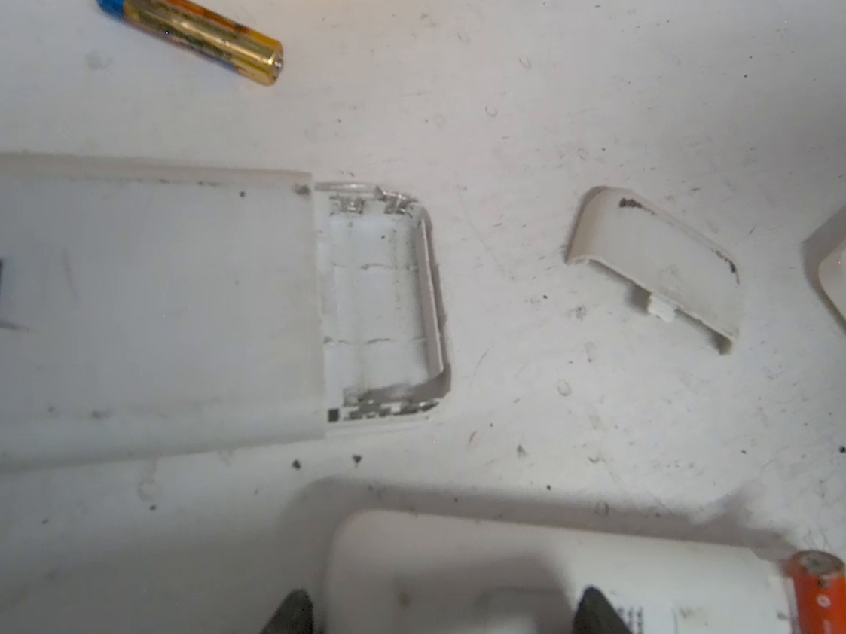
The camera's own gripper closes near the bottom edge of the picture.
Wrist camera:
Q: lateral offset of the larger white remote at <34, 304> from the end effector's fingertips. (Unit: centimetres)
left: 7.0
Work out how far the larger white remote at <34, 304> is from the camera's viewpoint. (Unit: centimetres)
8.9
